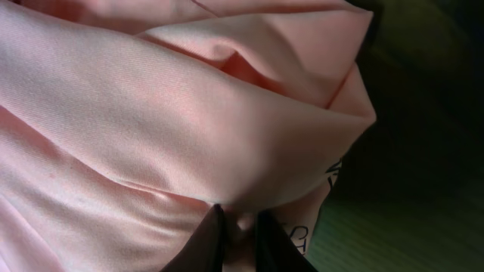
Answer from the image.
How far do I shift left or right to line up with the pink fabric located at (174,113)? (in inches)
left by 1.0 in
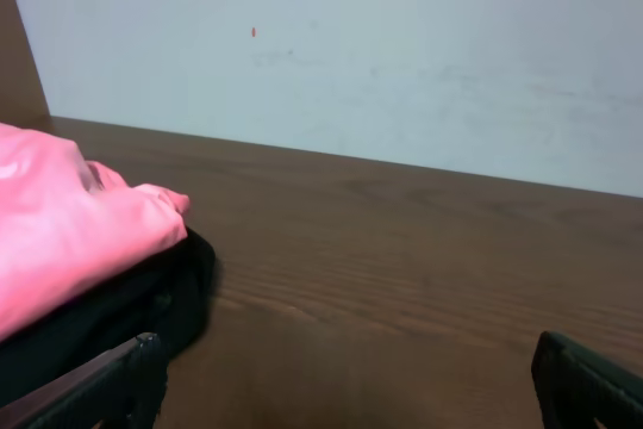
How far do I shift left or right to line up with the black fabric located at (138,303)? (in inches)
left by 5.2 in
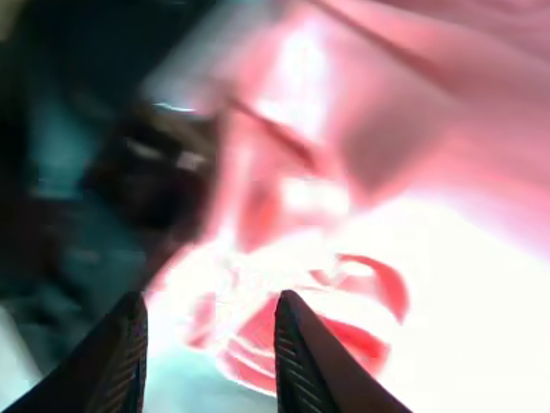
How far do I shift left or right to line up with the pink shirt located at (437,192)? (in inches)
right by 3.9 in
